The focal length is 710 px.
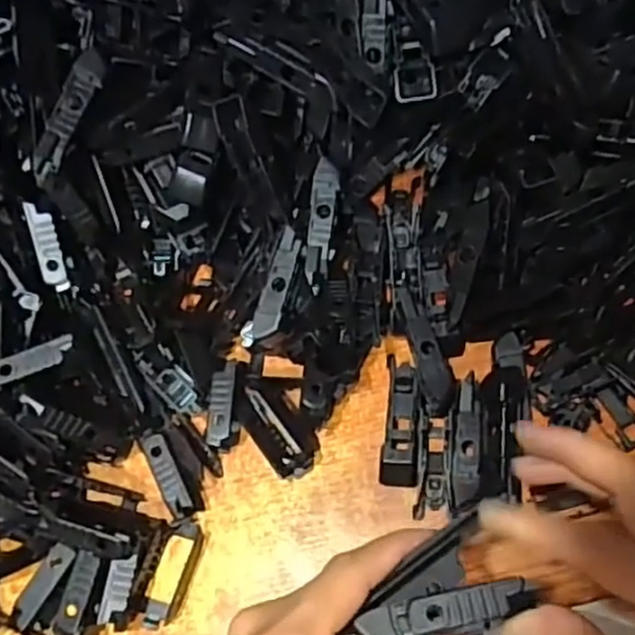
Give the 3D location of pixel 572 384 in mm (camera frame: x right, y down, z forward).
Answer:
(129, 34, 345)

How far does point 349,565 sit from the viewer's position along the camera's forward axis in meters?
0.24

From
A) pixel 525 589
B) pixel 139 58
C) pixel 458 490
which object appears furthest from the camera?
pixel 139 58

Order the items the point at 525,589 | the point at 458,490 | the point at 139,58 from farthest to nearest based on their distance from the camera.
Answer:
the point at 139,58, the point at 458,490, the point at 525,589

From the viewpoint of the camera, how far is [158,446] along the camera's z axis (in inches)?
13.98

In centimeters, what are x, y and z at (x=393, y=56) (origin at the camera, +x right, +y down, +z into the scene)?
(3.7, -12.3, 34.4)

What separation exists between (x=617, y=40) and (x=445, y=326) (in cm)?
16.9

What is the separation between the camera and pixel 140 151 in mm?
368

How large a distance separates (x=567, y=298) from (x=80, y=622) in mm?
274

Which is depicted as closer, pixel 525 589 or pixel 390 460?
pixel 525 589

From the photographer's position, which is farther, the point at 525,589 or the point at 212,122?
the point at 212,122

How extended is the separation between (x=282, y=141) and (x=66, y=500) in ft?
0.69

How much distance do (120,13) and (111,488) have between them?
0.787ft

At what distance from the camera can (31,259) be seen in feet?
1.22

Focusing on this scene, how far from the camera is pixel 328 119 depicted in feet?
1.23

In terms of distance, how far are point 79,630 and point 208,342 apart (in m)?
0.15

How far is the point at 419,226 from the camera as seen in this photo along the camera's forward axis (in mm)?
369

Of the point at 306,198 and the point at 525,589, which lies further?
the point at 306,198

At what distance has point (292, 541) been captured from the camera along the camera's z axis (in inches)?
13.71

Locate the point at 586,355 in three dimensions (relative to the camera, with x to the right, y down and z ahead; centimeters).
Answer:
(13.6, 1.9, 34.4)

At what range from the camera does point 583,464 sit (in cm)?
25.3

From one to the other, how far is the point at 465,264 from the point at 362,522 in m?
0.14

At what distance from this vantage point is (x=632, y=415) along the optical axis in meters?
0.34
